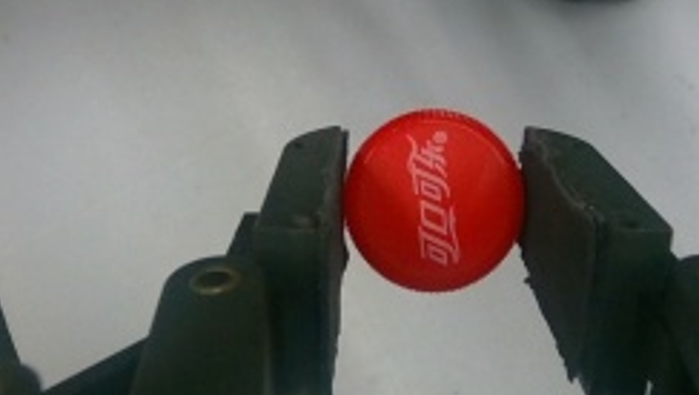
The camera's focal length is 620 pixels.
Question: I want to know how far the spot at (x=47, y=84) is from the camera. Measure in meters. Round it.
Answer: Roughly 0.26 m.

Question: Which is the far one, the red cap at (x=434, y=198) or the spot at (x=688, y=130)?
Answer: The spot at (x=688, y=130).

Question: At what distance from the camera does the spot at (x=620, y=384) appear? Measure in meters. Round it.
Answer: Roughly 0.08 m.

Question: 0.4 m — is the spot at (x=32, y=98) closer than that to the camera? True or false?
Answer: True.

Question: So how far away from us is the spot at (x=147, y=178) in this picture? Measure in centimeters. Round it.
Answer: Roughly 25 cm.

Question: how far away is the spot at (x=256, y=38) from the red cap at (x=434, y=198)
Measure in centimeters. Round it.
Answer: Roughly 18 cm.

